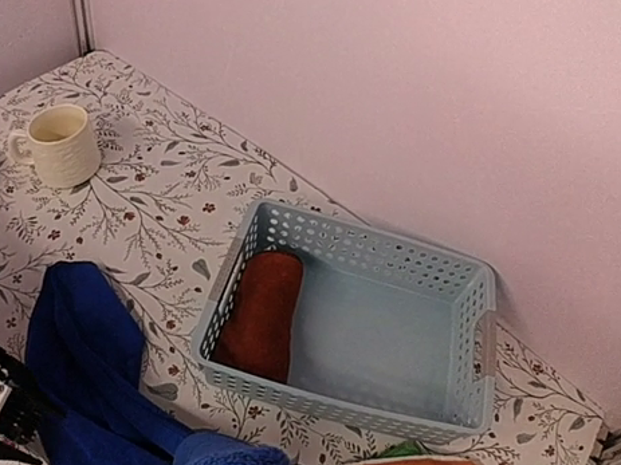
Q1. What's the camera depth reading for the spot at pixel x=250, y=122? Round it. Write numbers in words.
A1. Sixty-eight centimetres

Q2. Do you think the spot at pixel x=107, y=0 or the spot at pixel x=362, y=10 is closer to the camera?
A2. The spot at pixel x=362, y=10

Q3. Give me the direct distance from the spot at pixel x=285, y=261 to the spot at pixel x=107, y=0. Round it. Write numbers in words.
A3. Sixty-four centimetres

Q4. How far from the camera would you say the spot at pixel x=424, y=18 is? Round it. Write numbers in words.
A4. Forty-two centimetres

